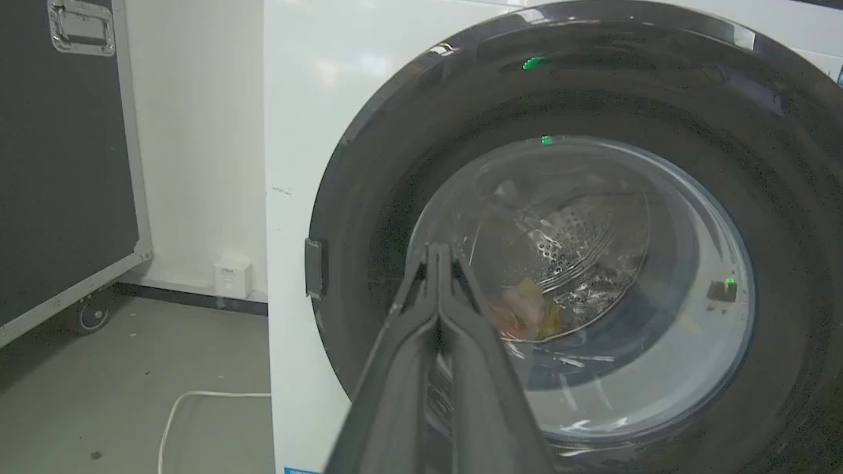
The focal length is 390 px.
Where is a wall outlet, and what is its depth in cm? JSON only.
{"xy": [231, 267], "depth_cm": 104.1}
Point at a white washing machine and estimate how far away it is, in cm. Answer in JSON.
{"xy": [605, 120], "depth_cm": 33.7}
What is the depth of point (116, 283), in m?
1.115
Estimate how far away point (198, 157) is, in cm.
96.6
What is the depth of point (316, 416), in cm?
49.6
